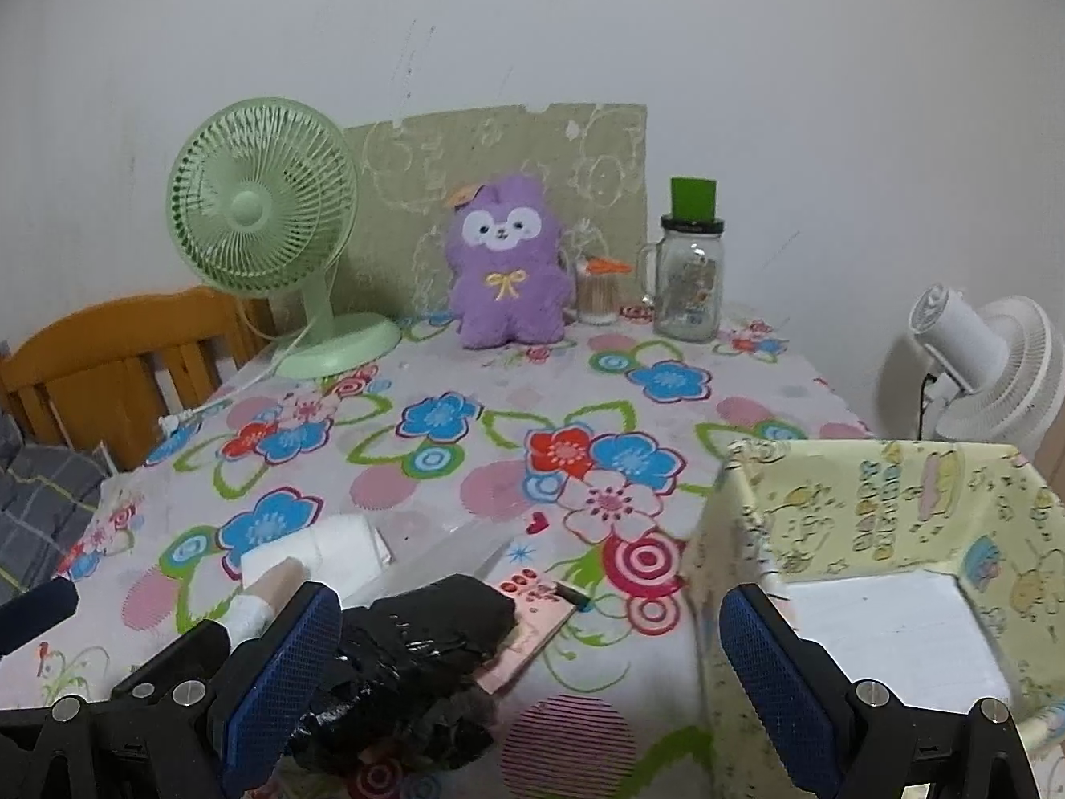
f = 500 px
[request] To slide the yellow cartoon-print fabric box seen at (794, 511) away from the centre of the photo, which side of it should I push, right or left?
[reply] left
[request] Suppose the purple plush rabbit seen at (513, 291) slid a tiny bit right within the picture. Would its on-screen distance from the green desk fan seen at (262, 196) grow?
[reply] yes
[request] Which of the green desk fan seen at (262, 196) or the purple plush rabbit seen at (513, 291) does not have the other one to its right, from the camera's view?
[reply] the purple plush rabbit
